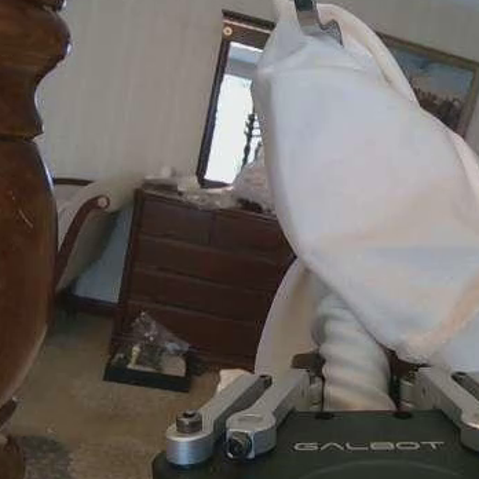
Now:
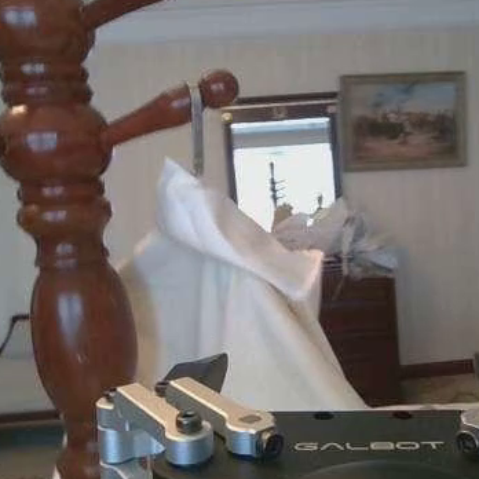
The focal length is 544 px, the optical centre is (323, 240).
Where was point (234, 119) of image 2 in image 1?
[235, 37]
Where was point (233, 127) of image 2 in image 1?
[231, 46]
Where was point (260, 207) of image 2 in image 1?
[236, 139]
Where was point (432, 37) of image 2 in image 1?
[465, 19]
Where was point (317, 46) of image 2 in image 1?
out of view
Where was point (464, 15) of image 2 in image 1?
out of view
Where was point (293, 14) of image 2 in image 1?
out of view
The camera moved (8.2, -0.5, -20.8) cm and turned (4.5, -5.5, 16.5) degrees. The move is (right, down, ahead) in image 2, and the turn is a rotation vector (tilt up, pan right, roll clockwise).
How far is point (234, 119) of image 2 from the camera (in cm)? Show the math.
In image 1: (235, 37)
Lens distortion: small
With the camera's turn undone = (235, 37) rotated by (-4.5, 5.5, -16.5) degrees = (243, 111)
Disparity in x = 243 - 234 = 9 px, too small to triangulate
Depth by eye ≈ 334.9 cm
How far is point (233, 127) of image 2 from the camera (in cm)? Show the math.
In image 1: (231, 46)
Lens distortion: small
With the camera's turn undone = (231, 46) rotated by (-4.5, 5.5, -16.5) degrees = (242, 120)
Disparity in x = 242 - 233 = 9 px, too small to triangulate
Depth by eye ≈ 336.0 cm
